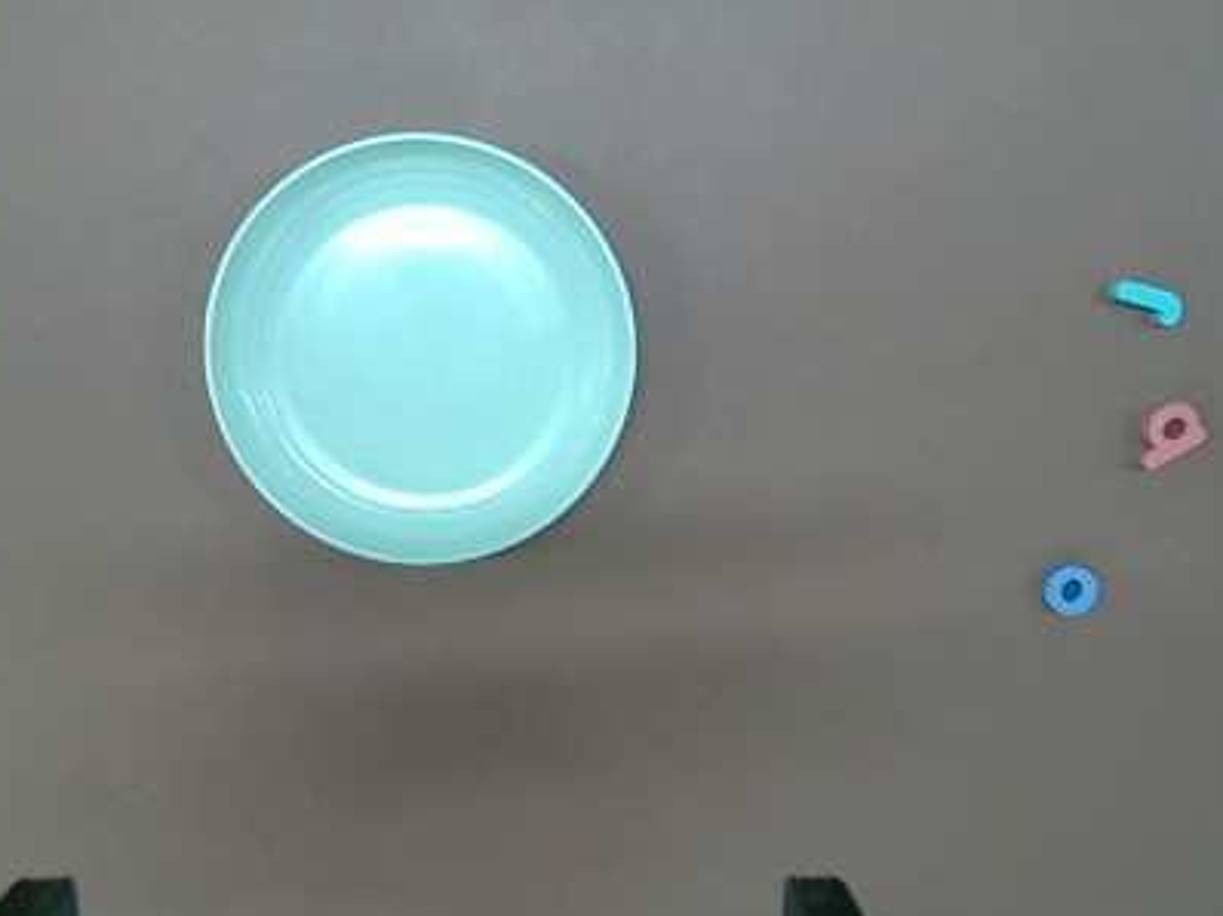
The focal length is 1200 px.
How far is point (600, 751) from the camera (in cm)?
59.9
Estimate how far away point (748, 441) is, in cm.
57.4
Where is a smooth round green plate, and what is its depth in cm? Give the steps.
Location: (422, 330)
Edges: (420, 136), (420, 564)
Size in the image = 564 - 136 = 428 px
True size ≈ 19.6 cm
Distance from the camera = focal length · true size / size in the image = 1200 · 19.6 / 428 = 55.0 cm
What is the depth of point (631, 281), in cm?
56.4
